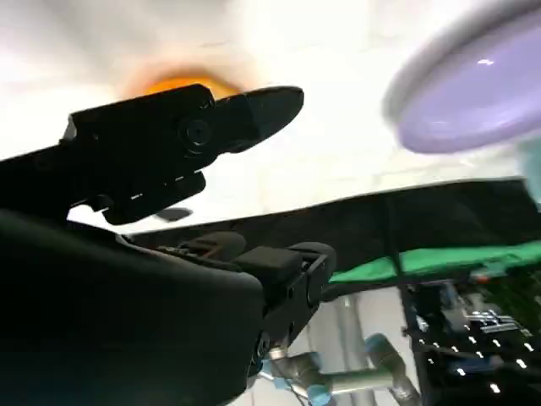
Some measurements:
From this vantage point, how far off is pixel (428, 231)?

Relative to the camera, pixel (428, 231) sits at a depth of 34.0 inches.

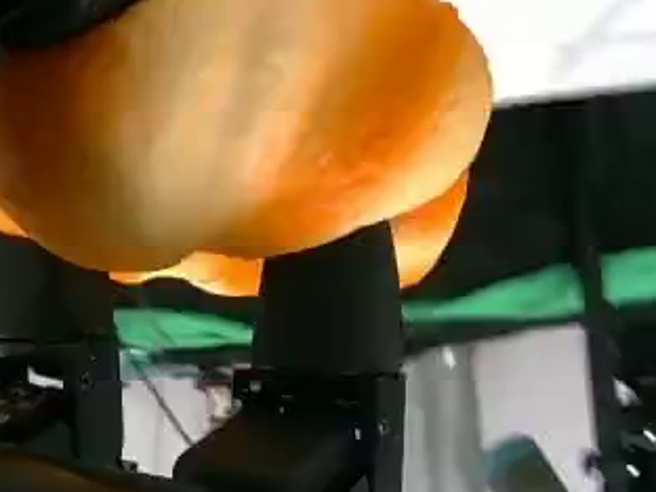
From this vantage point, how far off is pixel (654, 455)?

Relative to the camera, pixel (654, 455) sits at a depth of 198.6 inches.

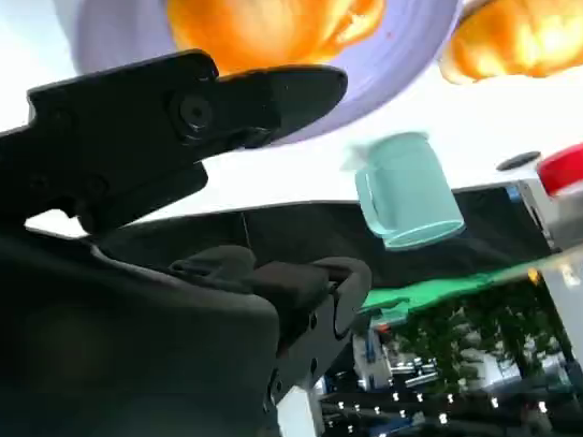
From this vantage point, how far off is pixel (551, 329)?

Relative to the camera, pixel (551, 329) sits at a depth of 148.7 inches.

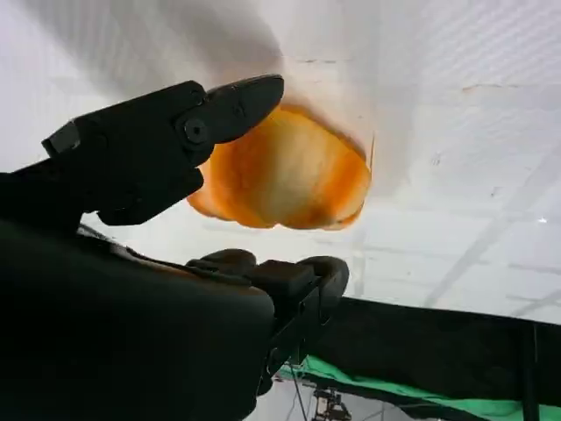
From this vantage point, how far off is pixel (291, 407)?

Relative to the camera, pixel (291, 407) sits at a depth of 52.6 inches.

